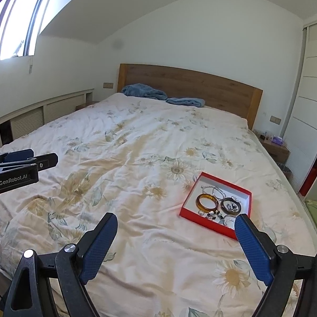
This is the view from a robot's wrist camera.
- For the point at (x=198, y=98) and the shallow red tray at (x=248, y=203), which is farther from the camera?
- It would be the point at (x=198, y=98).
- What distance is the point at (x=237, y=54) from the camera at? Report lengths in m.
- About 1.55 m.
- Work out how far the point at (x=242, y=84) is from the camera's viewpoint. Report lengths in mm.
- 1666 mm.
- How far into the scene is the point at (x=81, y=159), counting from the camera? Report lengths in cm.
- Around 63 cm.
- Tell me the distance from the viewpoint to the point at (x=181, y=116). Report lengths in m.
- The point at (x=181, y=116) sits about 1.40 m away.
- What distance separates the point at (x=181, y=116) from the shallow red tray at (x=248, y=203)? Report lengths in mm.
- Looks like 1058 mm.
